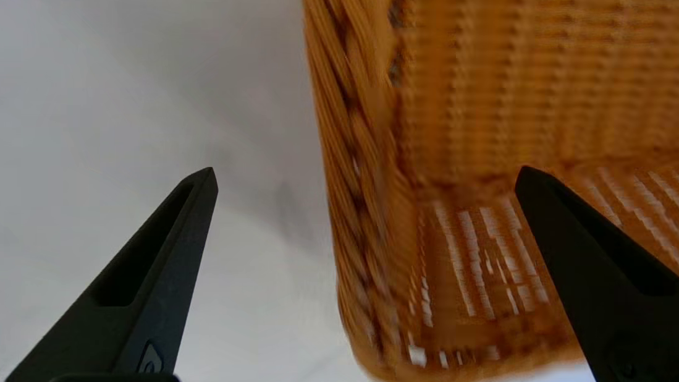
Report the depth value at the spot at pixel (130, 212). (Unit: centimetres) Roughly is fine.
That's 18 cm.

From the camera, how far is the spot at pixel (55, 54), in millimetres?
Roughly 150 mm from the viewpoint.

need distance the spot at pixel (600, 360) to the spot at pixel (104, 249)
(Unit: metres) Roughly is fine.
Straight line: 0.20 m.

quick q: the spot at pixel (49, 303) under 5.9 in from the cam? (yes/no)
No.

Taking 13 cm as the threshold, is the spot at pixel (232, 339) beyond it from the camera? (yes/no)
Yes.

